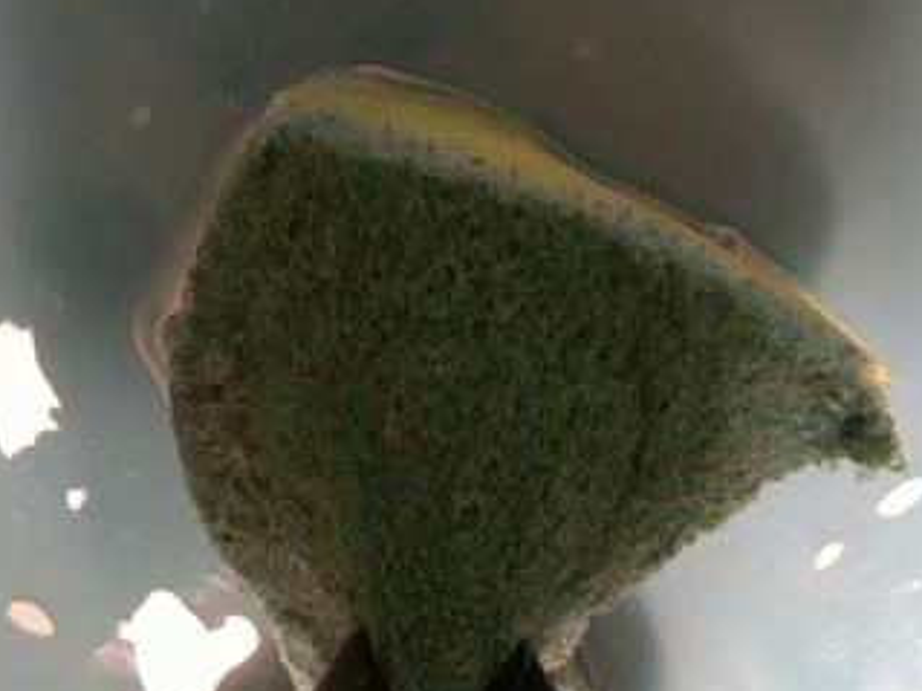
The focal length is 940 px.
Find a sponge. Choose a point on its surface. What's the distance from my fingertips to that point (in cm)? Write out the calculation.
Where the fingertips would meet: pixel (424, 684), depth ≈ 9.5 cm
Sponge: pixel (487, 380), depth ≈ 8.2 cm
Forward = object depth − fingertip depth = 8.2 − 9.5 = -1.3 cm
Right of the fingertips ≈ 0.6 cm
Down from the fingertips ≈ -3.1 cm
Distance = √(forward² + right² + down²) = √((-1.3)² + 0.6² + (-3.1)²) = 3.4 cm
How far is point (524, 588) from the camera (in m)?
0.08
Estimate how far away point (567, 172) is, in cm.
8.8
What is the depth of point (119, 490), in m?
0.10
